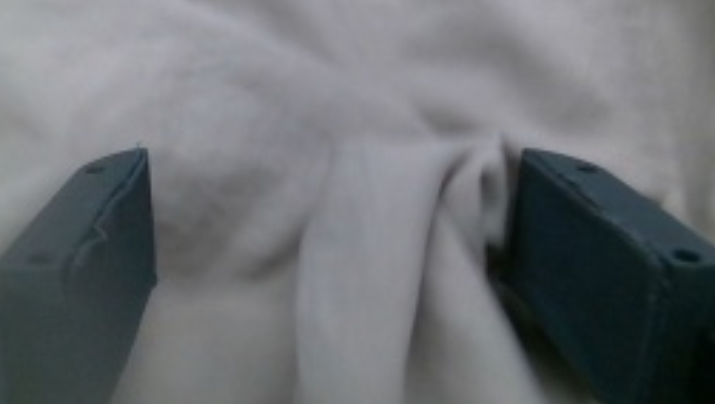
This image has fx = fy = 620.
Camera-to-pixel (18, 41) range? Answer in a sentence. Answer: The depth at pixel (18, 41) is 11.2 centimeters.
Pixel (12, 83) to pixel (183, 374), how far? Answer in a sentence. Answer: The distance separating pixel (12, 83) and pixel (183, 374) is roughly 6.4 centimeters.
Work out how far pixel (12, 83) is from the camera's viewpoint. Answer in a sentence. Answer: Pixel (12, 83) appears at a camera distance of 10.8 centimeters.
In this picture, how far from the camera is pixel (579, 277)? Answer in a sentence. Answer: Along the camera's viewing axis, pixel (579, 277) is 8.3 centimeters out.
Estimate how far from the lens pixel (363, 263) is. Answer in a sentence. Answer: The distance between the lens and pixel (363, 263) is 9.0 centimeters.
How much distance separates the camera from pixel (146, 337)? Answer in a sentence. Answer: Along the camera's viewing axis, pixel (146, 337) is 9.2 centimeters out.
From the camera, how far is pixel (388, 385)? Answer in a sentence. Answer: Pixel (388, 385) appears at a camera distance of 8.3 centimeters.
